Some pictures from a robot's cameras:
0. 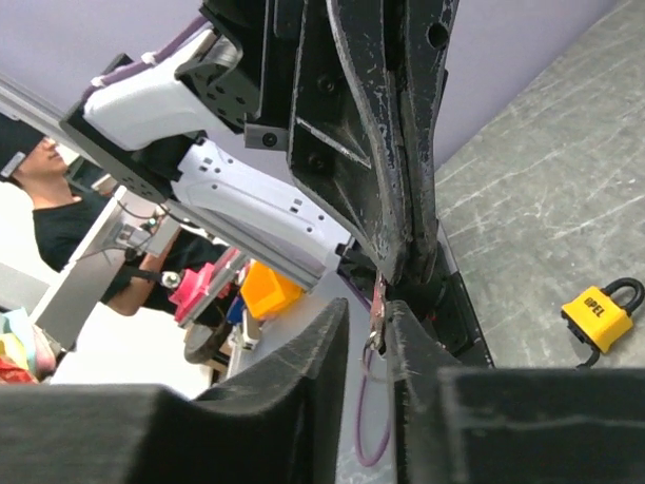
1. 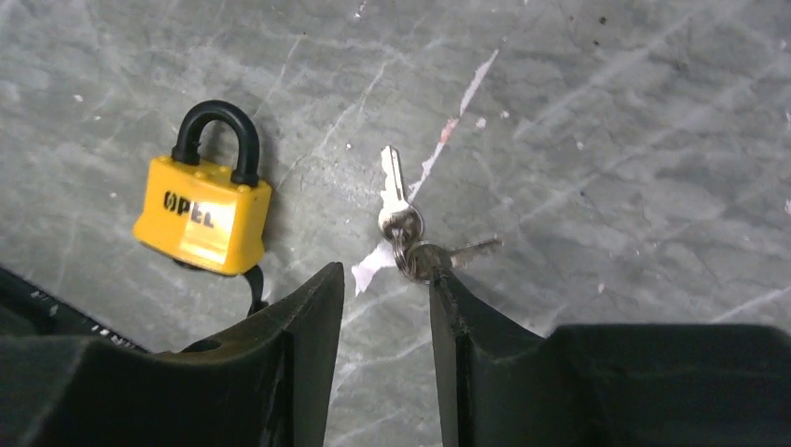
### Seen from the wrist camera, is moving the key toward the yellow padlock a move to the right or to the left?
Left.

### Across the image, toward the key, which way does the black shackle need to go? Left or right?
Right.

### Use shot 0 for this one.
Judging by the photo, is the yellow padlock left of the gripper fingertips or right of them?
Right.

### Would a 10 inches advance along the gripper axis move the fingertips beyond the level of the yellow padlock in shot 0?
Yes.

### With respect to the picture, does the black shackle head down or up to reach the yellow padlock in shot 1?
Down.

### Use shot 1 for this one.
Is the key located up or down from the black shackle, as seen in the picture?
Down.

